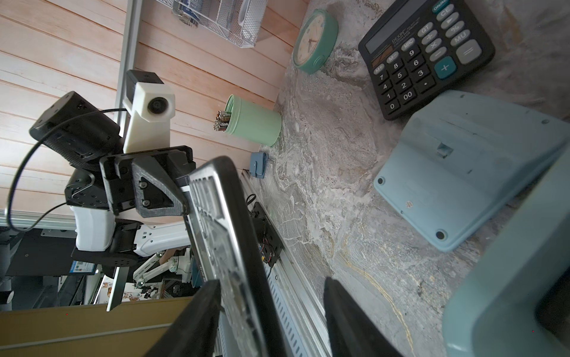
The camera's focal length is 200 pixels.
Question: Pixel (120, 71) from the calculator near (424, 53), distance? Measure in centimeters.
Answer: Taking depth into account, pixel (120, 71) and the calculator near (424, 53) are 68.9cm apart.

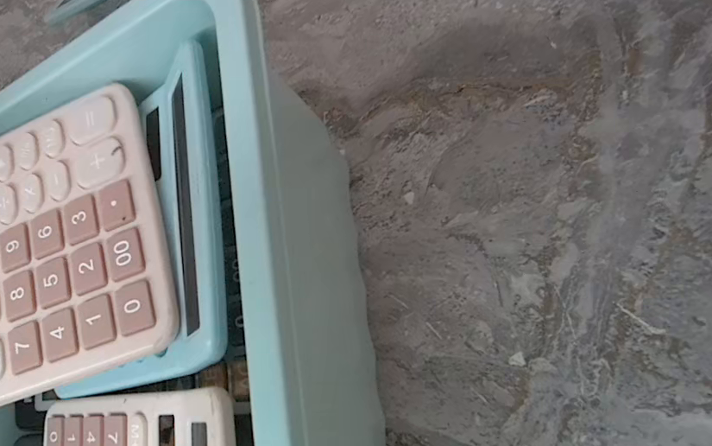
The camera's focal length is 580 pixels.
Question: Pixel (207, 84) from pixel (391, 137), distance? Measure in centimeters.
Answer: Taking depth into account, pixel (207, 84) and pixel (391, 137) are 12.9cm apart.

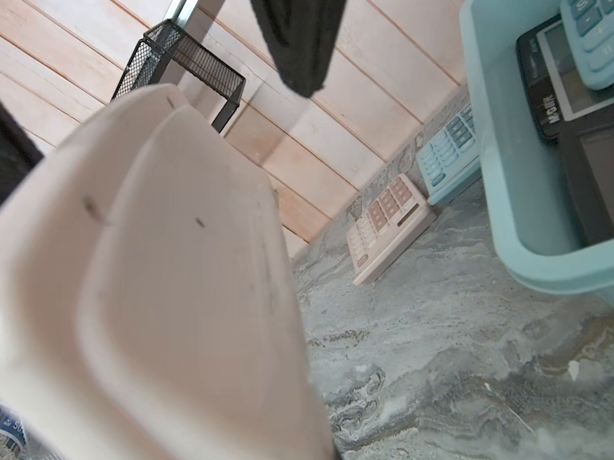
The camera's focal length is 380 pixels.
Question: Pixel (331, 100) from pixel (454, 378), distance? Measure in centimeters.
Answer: Taking depth into account, pixel (331, 100) and pixel (454, 378) are 40.0cm apart.

